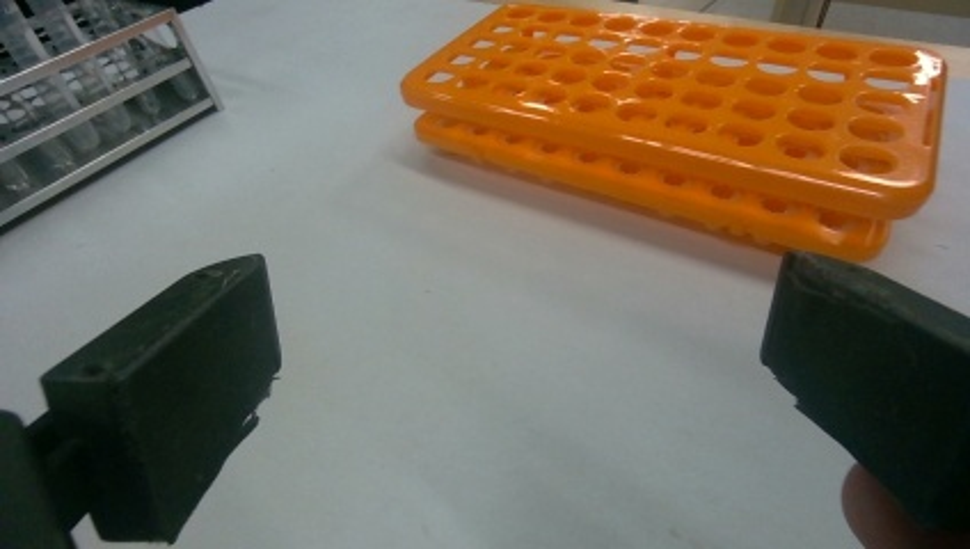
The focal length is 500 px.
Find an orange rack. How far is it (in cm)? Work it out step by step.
Position in the image: (758, 131)
Endpoints: (404, 91), (933, 159)
Span in pixels = sqrt((933 - 404)^2 + (159 - 91)^2) = 533 px
True span ≈ 23.4 cm
Distance from the camera = focal length * true span / span in pixels = 500 * 23.4 / 533 = 22.0 cm
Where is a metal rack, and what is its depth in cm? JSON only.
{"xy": [156, 35], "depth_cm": 34.1}
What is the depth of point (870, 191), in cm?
17.7
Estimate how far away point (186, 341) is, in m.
0.063
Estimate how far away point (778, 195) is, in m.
0.197
